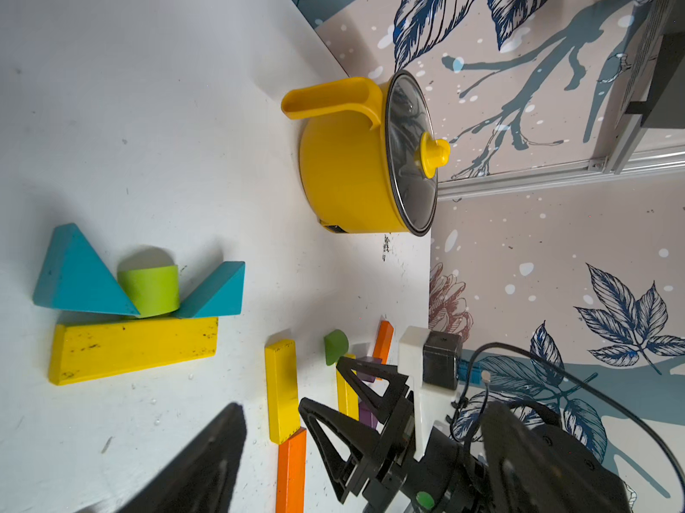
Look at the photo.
**Question:** Based on this photo, what's the distance between the point at (56, 47) and the point at (239, 111)?
a) 8 cm
b) 12 cm
**Answer:** b

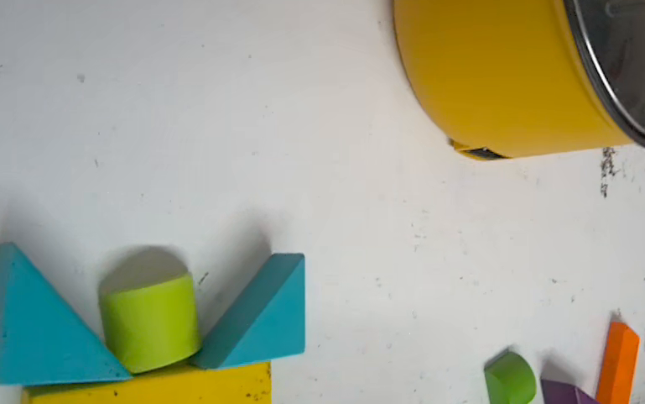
**Question:** Based on this photo, what's the distance between the point at (360, 258) and the point at (12, 303)?
a) 53 cm
b) 29 cm
c) 16 cm
**Answer:** c

